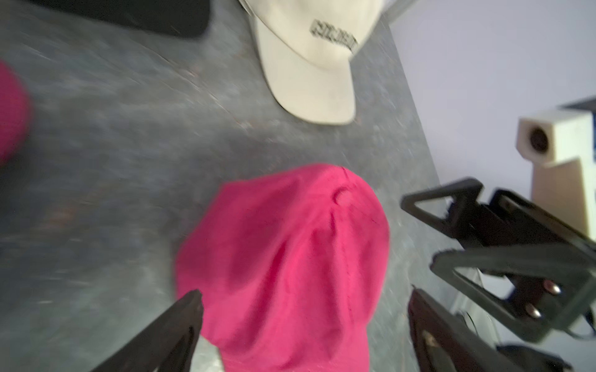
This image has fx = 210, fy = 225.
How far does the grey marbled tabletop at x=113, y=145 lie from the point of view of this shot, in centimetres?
15.9 cm.
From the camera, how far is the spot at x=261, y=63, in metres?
That's 0.268 m.
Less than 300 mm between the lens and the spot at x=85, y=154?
yes
